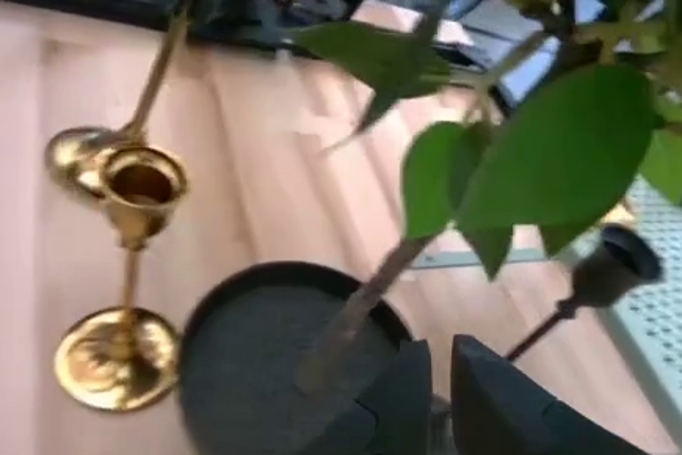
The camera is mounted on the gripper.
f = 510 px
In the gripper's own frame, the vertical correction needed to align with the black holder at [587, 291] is 0.032 m down.
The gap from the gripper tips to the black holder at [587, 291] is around 0.136 m.
